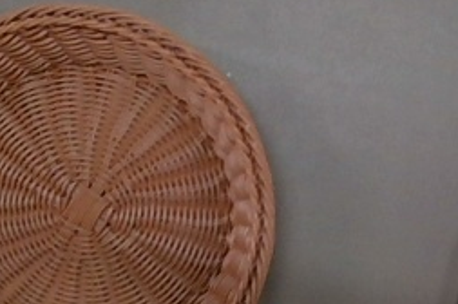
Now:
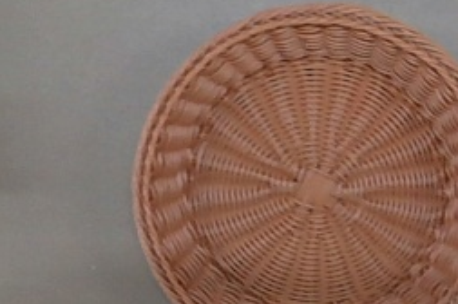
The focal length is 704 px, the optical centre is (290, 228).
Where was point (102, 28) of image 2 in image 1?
out of view
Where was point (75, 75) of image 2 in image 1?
out of view
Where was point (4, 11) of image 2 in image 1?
out of view
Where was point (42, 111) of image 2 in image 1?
out of view
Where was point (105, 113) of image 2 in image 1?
out of view
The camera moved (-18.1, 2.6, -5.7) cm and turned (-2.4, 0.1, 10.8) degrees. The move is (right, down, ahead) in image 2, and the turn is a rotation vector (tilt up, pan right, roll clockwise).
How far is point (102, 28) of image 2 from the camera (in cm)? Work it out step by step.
Match in image 1: out of view, so can't triangulate
Estimated depth ≈ 59.3 cm
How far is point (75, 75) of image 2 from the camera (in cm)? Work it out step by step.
Match in image 1: out of view, so can't triangulate
Estimated depth ≈ 59.9 cm
